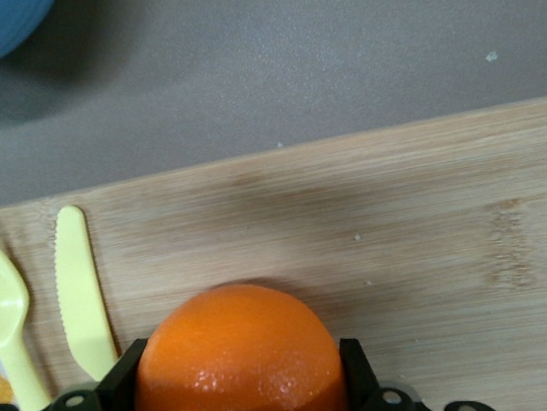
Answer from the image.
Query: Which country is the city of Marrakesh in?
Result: Marrakesh is in Morocco.
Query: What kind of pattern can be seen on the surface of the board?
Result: Wood grain
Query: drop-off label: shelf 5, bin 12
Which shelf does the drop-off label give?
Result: The drop-off label gives shelf 5.
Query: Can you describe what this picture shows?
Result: A robot or hand-held gripper with black jaws is at an orange on a wooden board, with a pale yellow-green plastic knife and spoon lying to the left and a grey surface behind.
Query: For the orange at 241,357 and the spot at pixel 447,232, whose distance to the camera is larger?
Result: spot at pixel 447,232
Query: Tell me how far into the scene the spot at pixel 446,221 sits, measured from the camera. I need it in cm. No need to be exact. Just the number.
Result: 15
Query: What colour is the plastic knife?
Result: The plastic knife is a pale yellow-green.
